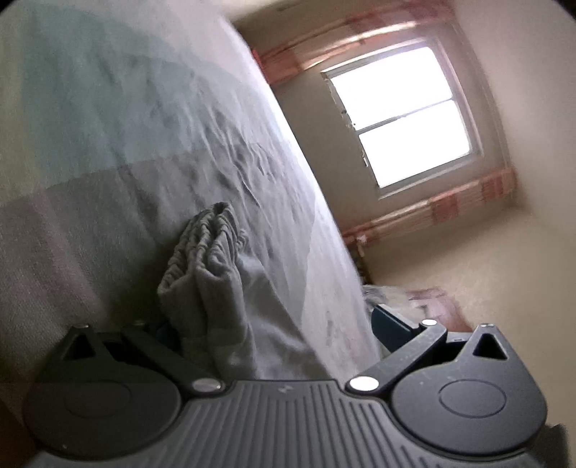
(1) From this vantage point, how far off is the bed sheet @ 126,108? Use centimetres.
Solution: 13.5
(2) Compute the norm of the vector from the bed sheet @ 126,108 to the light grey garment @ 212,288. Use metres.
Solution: 0.130
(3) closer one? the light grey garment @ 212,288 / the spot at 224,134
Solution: light grey garment @ 212,288
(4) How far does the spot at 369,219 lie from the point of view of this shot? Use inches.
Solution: 109.8
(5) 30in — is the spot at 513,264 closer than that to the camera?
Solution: nope
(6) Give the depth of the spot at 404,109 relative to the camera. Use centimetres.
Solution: 242.7
